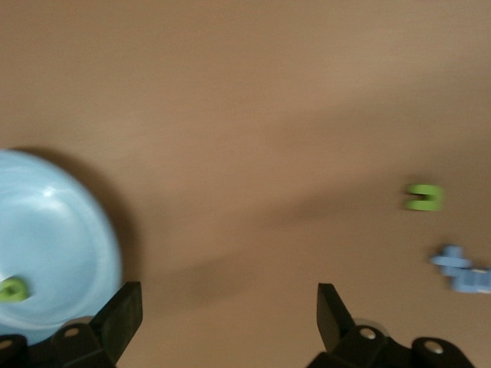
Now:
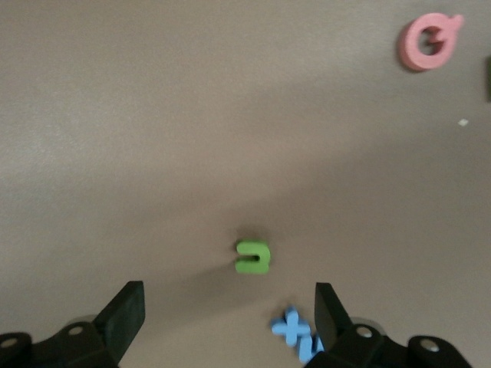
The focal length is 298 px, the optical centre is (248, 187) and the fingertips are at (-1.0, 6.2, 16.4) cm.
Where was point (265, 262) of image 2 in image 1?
[437, 200]
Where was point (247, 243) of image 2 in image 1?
[421, 185]
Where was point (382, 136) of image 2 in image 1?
out of view
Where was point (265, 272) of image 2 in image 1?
[436, 209]
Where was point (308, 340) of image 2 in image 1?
[470, 273]
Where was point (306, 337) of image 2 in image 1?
[468, 270]
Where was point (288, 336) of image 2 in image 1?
[450, 267]
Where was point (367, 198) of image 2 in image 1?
out of view
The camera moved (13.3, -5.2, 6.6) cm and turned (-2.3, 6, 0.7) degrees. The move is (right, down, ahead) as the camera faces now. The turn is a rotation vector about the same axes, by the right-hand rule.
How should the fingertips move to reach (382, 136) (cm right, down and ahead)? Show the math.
Same point in image 1: out of view, so can't triangulate
Depth ≈ 20.6 cm
Right of the camera ≈ 9.4 cm
Down from the camera ≈ -3.6 cm
Offset = (right, down, depth) - fingertips = (9.4, -3.6, 20.6) - (-1.0, 6.2, 16.4) = (10.4, -9.8, 4.2) cm
Is that point where the fingertips would close? no
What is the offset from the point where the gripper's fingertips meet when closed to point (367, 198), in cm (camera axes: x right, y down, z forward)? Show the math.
Same point in image 1: out of view, so can't triangulate
Depth ≈ 21.6 cm
Right of the camera = (x - centre x) × depth / focal length = (367 - 248) × 21.6 / 298 = 8.6 cm
Down from the camera = (y - centre y) × depth / focal length = (198 - 187) × 21.6 / 298 = 0.8 cm
Offset = (right, down, depth) - fingertips = (8.6, 0.8, 21.6) - (-1.0, 6.2, 16.4) = (9.6, -5.4, 5.2) cm
Is that point where the fingertips would close? no
